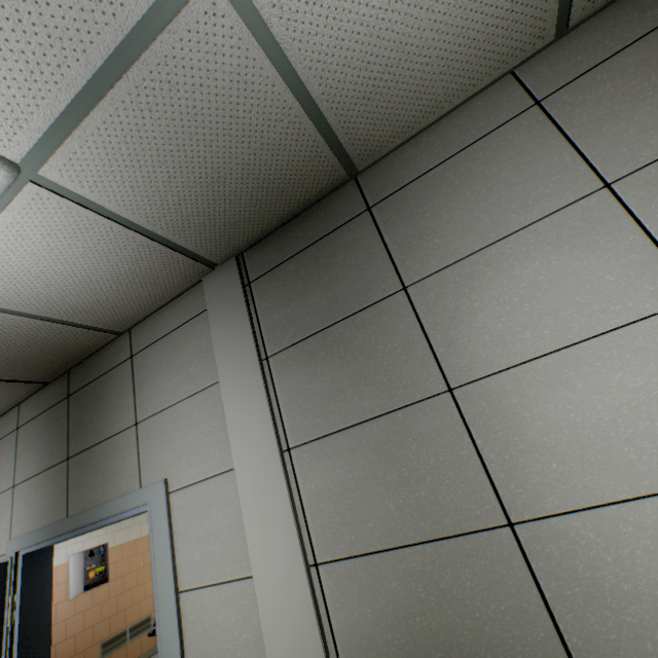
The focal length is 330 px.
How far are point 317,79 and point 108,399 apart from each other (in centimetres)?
242

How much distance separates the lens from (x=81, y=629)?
510 centimetres

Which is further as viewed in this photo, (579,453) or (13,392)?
(13,392)

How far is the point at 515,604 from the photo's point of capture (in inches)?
42.6

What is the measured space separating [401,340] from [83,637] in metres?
7.23

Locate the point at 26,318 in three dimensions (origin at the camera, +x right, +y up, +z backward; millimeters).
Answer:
(-1824, 65, -1981)

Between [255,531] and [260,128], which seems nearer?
[260,128]

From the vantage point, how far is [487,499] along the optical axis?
1.18 m

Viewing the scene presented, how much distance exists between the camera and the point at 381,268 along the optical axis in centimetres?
157

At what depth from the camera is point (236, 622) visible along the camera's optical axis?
5.04ft

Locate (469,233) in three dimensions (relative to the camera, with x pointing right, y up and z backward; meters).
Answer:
(0.60, 0.41, -1.41)

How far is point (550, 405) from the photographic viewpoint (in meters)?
1.15

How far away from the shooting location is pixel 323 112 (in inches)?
54.2

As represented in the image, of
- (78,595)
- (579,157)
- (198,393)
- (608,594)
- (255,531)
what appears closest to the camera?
(608,594)

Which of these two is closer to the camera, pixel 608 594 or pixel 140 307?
pixel 608 594

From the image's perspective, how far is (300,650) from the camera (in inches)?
52.8

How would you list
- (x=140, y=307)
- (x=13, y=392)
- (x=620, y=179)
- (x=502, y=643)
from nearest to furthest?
1. (x=502, y=643)
2. (x=620, y=179)
3. (x=140, y=307)
4. (x=13, y=392)

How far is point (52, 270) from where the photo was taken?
172cm

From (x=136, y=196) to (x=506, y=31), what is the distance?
1.68 m

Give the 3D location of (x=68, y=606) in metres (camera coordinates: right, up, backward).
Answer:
(-4.03, -4.28, -5.09)

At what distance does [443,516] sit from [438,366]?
0.56 m

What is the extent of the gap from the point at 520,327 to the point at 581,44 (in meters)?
1.22

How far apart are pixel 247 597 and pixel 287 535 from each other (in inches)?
15.4
